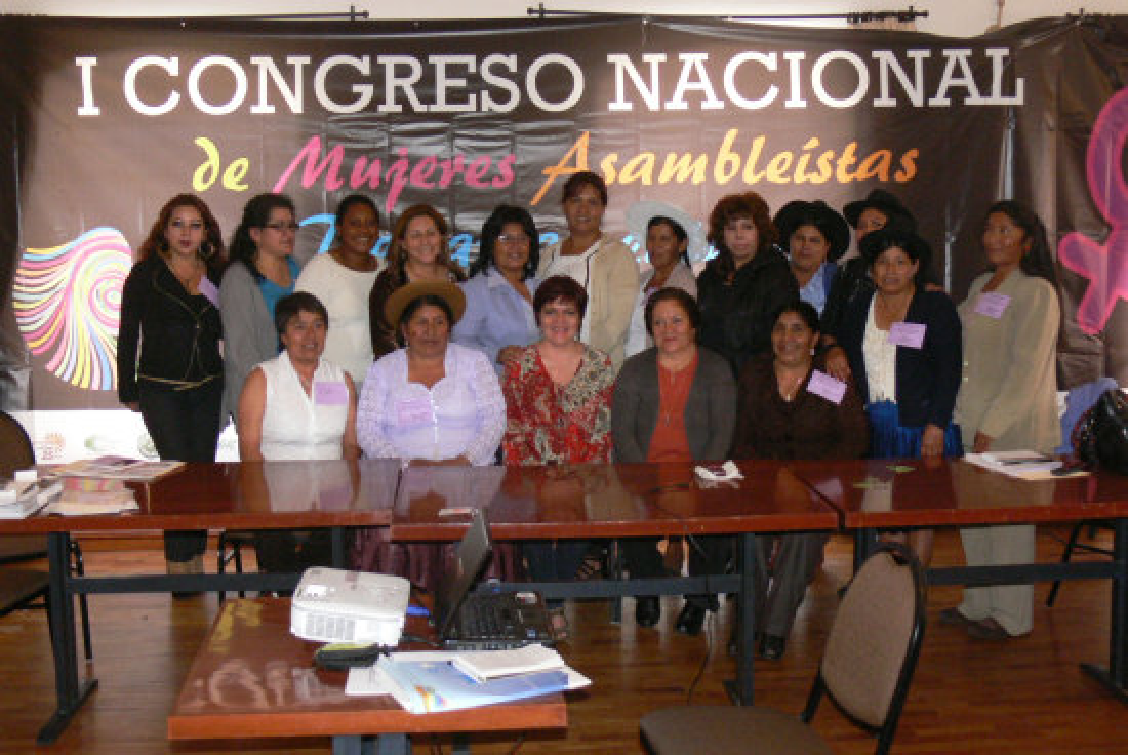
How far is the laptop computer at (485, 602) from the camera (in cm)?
226.6
